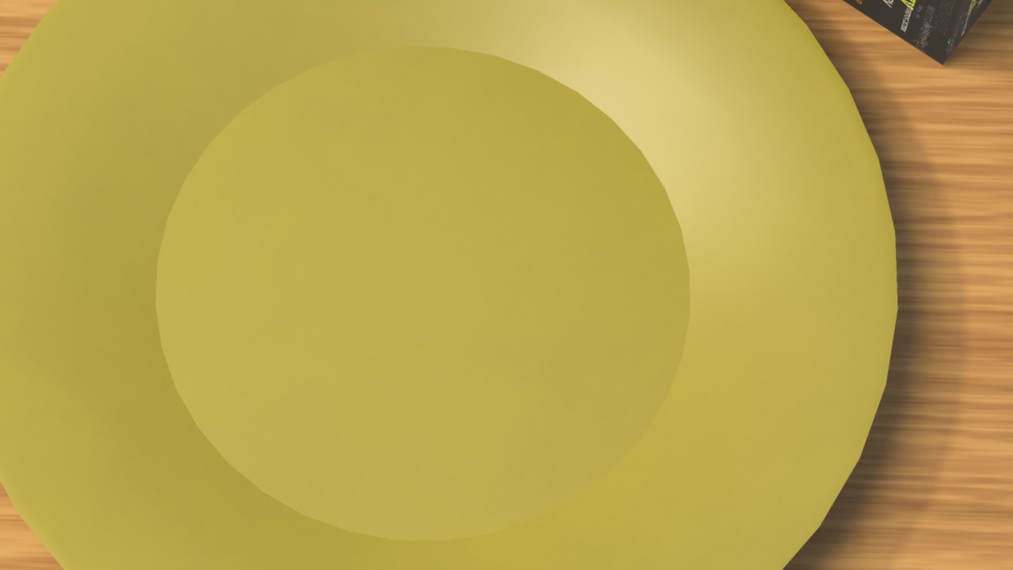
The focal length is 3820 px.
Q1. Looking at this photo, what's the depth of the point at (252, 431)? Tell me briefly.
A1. About 86.1 cm from the camera.

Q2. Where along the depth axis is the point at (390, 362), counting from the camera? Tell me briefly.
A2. Estimated at 86.8 cm.

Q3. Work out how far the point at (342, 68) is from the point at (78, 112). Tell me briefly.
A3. About 6.3 cm, straight-line.

